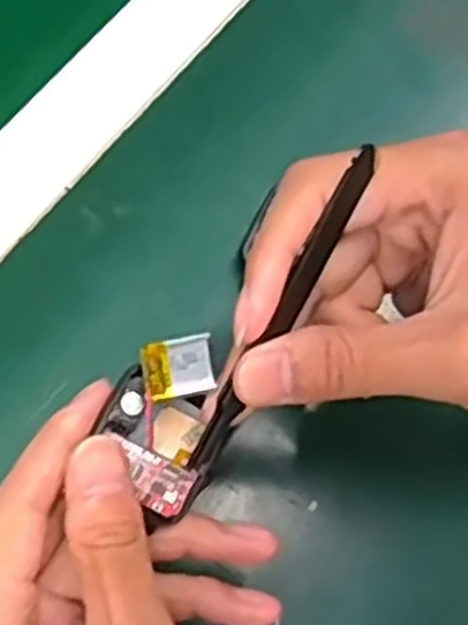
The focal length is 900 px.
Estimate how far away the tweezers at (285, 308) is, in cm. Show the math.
Opposite edges: (374, 148), (194, 469)
Physical size across the line of sight ~ 10.7 cm
Apparent size = sqrt((374 - 194)**2 + (469 - 148)**2) = 368 px
Distance = focal length * physical size / apparent size = 900 * 10.7 / 368 = 26.2 cm
